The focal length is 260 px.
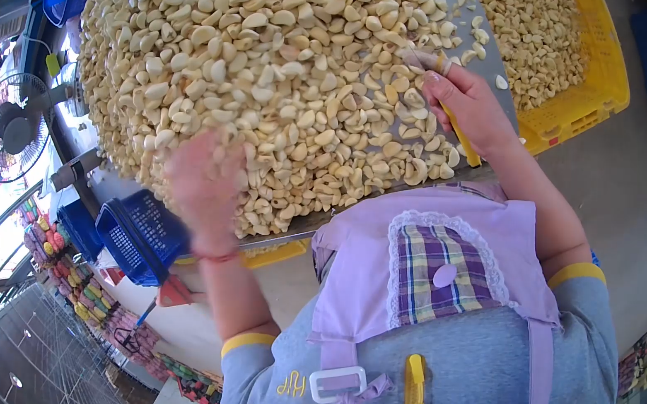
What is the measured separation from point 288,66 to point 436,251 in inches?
11.17

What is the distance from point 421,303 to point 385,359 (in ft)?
0.172

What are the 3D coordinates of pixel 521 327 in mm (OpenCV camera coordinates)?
(142, 91, 124)

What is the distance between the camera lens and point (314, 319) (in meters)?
0.201

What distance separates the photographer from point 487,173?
1.060 feet

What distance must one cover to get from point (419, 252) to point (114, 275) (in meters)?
2.443

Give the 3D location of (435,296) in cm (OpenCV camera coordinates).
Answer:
(7.7, 6.5, 15.3)

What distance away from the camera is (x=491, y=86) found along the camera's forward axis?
282 mm

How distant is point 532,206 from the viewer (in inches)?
7.71

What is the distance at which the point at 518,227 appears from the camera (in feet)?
0.671

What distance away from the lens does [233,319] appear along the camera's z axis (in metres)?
0.335

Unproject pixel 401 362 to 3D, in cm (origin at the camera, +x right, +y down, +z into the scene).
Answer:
(5.9, 12.2, 15.9)

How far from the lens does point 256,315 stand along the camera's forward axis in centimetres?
36.6

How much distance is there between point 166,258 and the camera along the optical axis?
505mm

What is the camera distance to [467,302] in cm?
13.5
